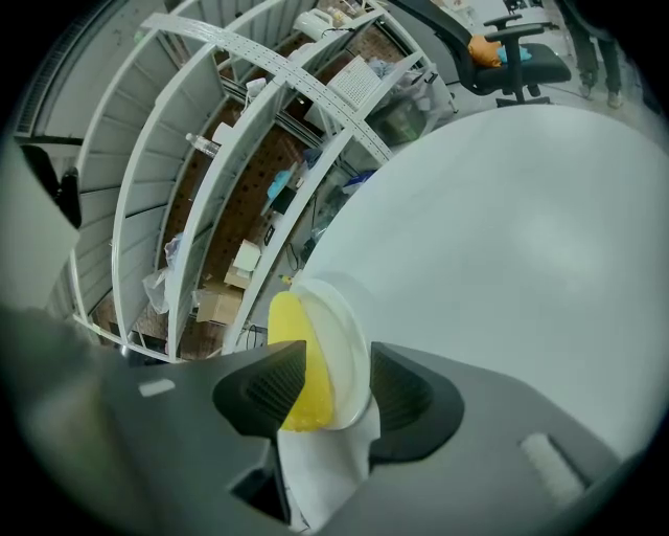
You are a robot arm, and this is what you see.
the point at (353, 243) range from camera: 18.0cm
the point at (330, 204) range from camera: 114.2cm
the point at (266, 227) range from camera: 129.7cm
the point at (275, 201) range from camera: 76.4cm
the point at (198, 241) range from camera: 76.9cm
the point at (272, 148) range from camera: 102.6cm
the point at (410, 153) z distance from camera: 15.3cm
